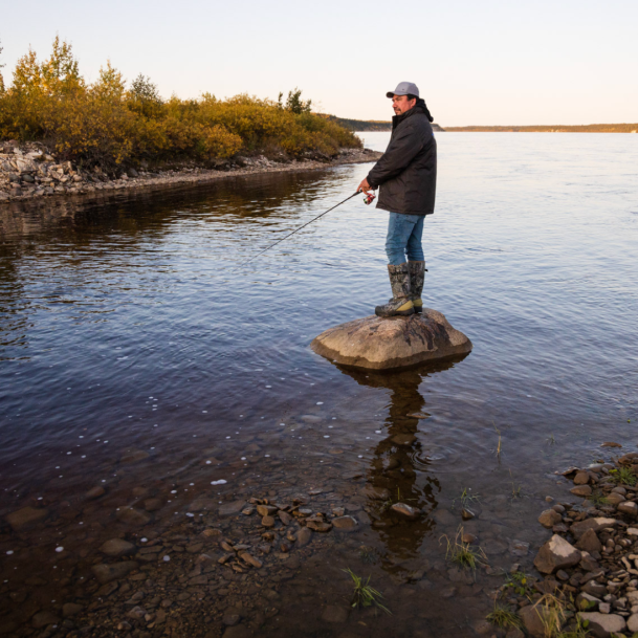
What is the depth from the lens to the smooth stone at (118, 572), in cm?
430.5
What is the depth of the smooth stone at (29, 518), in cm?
495.3
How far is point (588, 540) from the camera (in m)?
4.477
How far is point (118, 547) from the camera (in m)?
4.562
